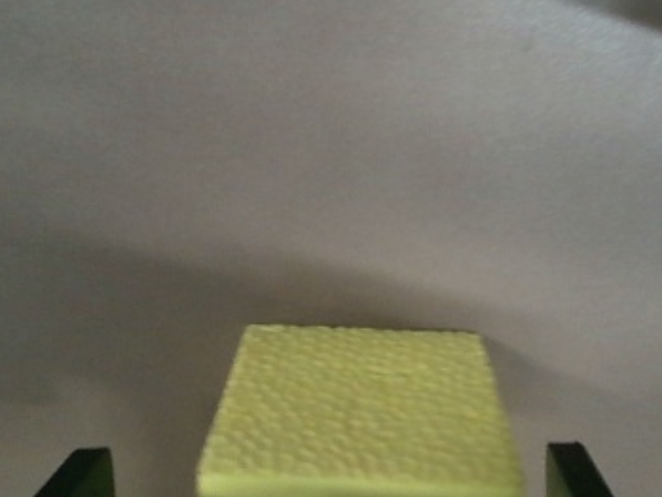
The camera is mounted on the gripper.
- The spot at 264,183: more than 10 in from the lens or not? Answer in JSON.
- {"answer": false}
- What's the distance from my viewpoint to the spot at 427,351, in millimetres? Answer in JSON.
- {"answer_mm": 180}
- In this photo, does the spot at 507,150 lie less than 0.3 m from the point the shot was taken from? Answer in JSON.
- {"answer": true}
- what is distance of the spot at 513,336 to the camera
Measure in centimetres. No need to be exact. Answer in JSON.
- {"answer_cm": 19}
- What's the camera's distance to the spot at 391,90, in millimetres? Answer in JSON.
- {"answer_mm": 168}
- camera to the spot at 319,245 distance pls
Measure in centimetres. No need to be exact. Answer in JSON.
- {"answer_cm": 18}
